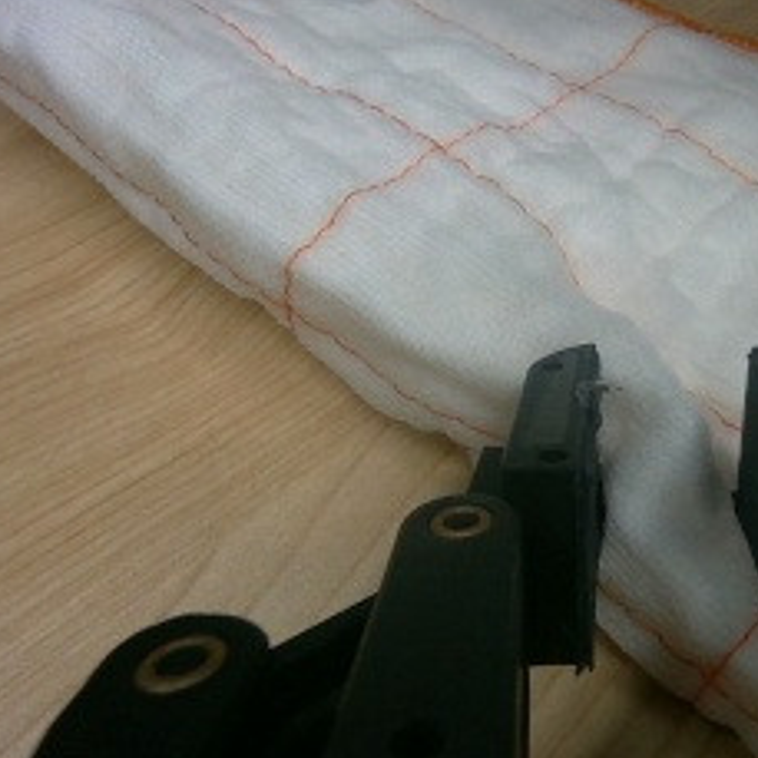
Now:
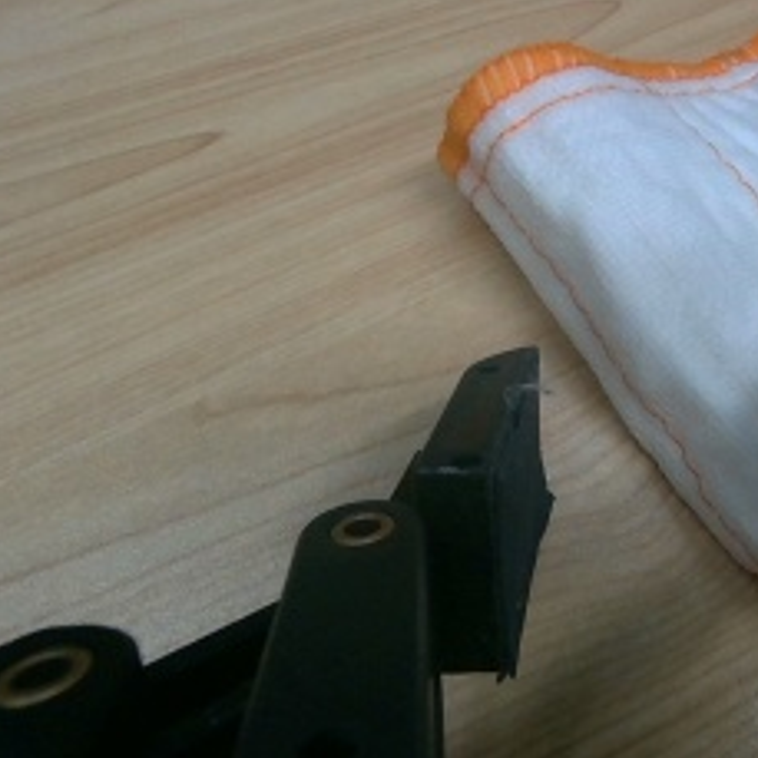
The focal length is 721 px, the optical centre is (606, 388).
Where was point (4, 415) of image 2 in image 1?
out of view
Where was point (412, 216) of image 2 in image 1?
out of view
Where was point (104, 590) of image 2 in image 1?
out of view
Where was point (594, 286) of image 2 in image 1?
[76, 140]
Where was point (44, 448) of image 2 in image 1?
out of view
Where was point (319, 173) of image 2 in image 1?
out of view
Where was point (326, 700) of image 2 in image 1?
on the gripper
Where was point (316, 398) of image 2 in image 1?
out of view
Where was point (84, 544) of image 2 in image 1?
out of view
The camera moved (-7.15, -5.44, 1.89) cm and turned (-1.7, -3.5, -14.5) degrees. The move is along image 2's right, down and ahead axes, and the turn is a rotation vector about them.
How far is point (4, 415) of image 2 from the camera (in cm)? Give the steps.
Match in image 1: out of view, so can't triangulate
Depth by eye ≈ 10.9 cm
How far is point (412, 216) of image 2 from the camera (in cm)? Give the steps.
Match in image 1: out of view, so can't triangulate
Depth by eye ≈ 13.7 cm
